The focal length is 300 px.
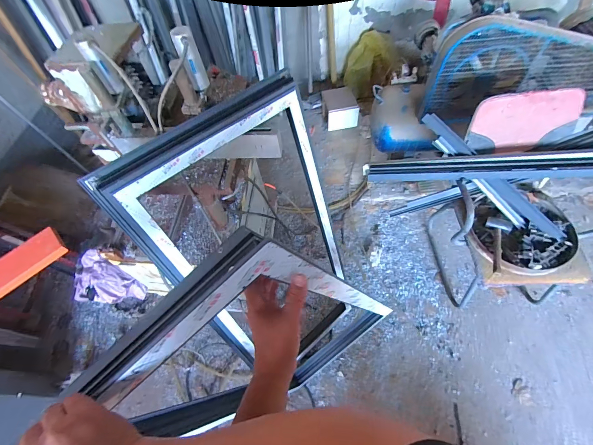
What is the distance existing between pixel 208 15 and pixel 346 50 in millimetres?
1132

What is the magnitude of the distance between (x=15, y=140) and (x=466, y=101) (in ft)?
8.959

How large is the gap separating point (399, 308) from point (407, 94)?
1.232 metres

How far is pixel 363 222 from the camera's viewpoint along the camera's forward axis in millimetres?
1900

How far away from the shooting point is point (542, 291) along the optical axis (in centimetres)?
157.6

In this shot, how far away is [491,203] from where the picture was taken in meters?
1.366

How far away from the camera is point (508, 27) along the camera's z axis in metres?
1.288

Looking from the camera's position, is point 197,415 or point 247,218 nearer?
point 197,415

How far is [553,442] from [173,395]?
171.1 centimetres

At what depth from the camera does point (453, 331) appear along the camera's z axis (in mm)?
1516

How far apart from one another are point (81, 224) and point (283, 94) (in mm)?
2119

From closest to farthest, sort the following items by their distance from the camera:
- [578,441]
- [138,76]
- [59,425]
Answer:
1. [59,425]
2. [138,76]
3. [578,441]

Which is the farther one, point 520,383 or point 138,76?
point 520,383

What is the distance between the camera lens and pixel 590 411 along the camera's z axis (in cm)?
129.5

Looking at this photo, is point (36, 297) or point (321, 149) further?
point (321, 149)

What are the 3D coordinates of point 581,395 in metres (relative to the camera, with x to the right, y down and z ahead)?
(1.280, 0.776, 1.323)

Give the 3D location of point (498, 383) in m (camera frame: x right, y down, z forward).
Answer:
(0.939, 0.749, 1.371)

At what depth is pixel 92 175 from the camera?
2.162ft

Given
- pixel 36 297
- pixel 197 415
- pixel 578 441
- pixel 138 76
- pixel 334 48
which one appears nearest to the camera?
pixel 197 415

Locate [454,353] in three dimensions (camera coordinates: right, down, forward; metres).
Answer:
(0.781, 0.649, 1.458)

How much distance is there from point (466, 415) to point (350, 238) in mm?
1018

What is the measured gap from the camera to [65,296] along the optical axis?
5.817ft

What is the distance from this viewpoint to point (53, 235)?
1.005 metres
